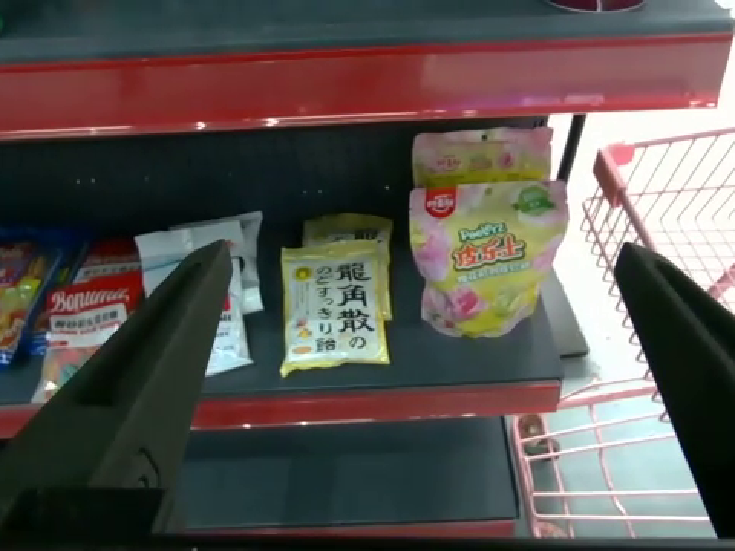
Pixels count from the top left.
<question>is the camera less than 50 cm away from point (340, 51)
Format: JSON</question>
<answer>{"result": true}</answer>
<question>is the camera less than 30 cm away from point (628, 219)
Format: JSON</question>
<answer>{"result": false}</answer>
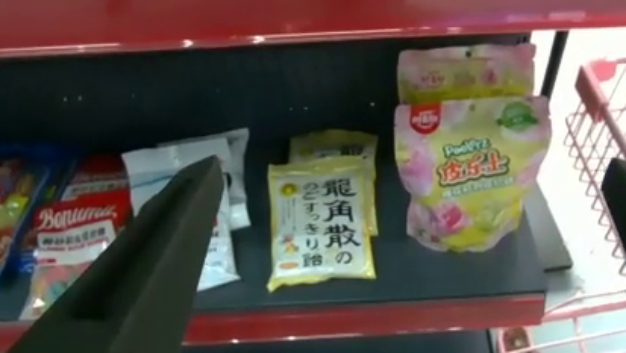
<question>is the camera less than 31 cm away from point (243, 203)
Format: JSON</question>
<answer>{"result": false}</answer>
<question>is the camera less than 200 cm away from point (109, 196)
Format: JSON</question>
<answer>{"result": true}</answer>
